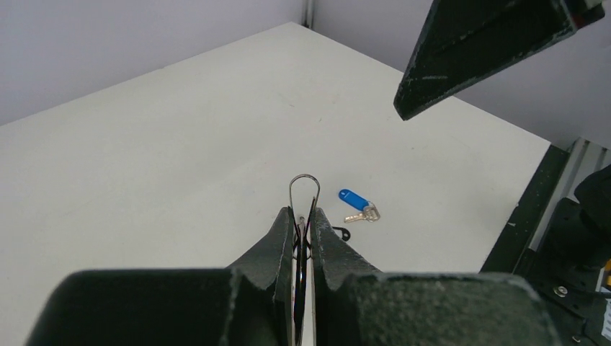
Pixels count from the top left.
- What's the range from the camera to pixel <414, 54>? Report lengths in cm. Number only.
= 17.3
- how much further is pixel <112, 203> than pixel <436, 52> from the cam
Report lengths in cm. Number only.
= 26.2
- Which object, pixel <489, 120> or pixel <346, 237>, has more distance to the camera?
= pixel <489, 120>
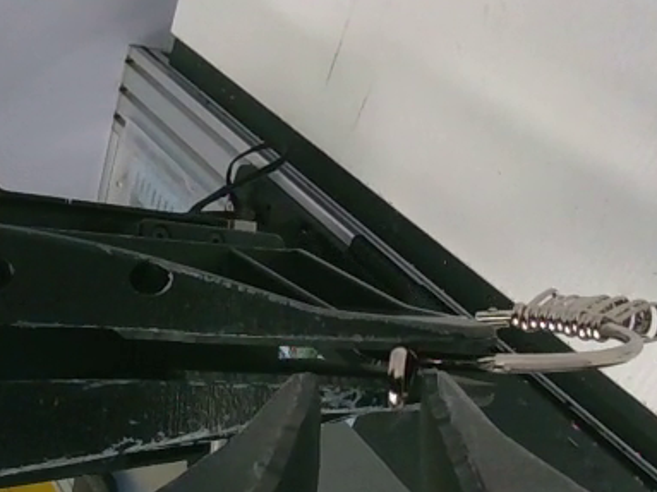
- What's the range from the camera to pixel <302, 348>? Report lengths in cm. Number only.
= 17.6
- how much further is pixel <364, 446> than pixel <289, 470> from the cam
Report lengths in cm. Number only.
= 44.1
- Which object, pixel <572, 76> or pixel <69, 432>, has more distance to the camera?
= pixel <572, 76>
